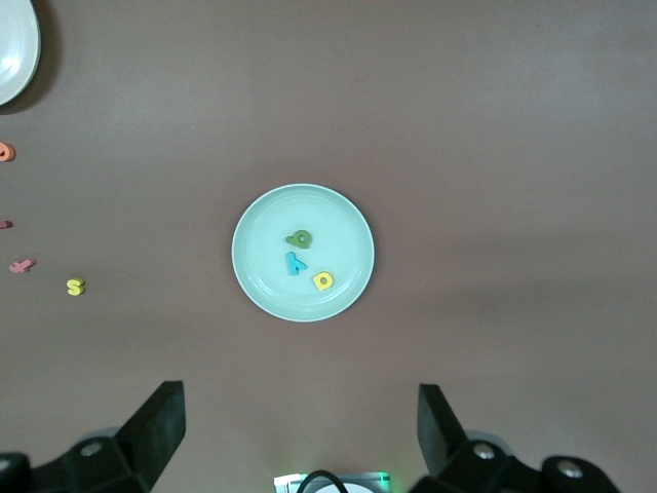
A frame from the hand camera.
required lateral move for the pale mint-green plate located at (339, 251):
right
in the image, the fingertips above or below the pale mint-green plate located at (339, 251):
below
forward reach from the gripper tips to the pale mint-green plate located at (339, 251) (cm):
41.3
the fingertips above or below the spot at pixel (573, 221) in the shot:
below
